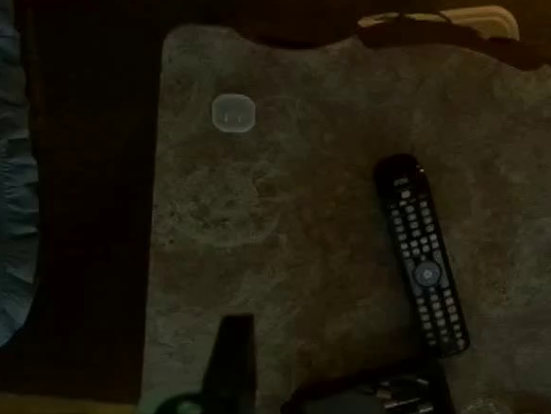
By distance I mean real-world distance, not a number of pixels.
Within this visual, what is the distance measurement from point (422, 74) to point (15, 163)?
18.31 inches

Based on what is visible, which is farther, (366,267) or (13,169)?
(13,169)

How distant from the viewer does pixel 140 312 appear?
4.387 feet

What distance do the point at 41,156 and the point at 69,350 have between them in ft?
2.074

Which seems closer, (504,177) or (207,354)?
(504,177)

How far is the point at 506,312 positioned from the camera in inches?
28.05

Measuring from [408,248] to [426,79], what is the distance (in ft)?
0.520

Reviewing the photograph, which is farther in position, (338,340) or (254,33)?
(338,340)

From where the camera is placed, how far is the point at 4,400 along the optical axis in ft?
4.432

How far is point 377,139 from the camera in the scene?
666 millimetres

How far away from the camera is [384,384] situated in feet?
2.347

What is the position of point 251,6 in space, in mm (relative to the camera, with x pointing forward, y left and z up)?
(1201, 39, 338)

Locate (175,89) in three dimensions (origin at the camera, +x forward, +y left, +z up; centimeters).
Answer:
(65.8, 9.2, 10.8)

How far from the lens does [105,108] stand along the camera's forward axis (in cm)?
124.5

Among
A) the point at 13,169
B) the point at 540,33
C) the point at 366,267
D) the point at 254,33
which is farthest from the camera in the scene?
the point at 540,33

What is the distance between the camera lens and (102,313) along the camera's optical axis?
1.338 meters

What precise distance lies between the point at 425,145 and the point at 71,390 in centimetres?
99.7

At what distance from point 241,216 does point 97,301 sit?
0.732 m

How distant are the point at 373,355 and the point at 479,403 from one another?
0.132 m

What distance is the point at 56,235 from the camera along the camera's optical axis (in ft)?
4.267

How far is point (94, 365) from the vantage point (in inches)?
53.81

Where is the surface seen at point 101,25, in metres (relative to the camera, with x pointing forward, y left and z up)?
(1.213, 0.293, 0.304)

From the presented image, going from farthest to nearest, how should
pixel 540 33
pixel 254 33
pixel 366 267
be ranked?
1. pixel 540 33
2. pixel 366 267
3. pixel 254 33
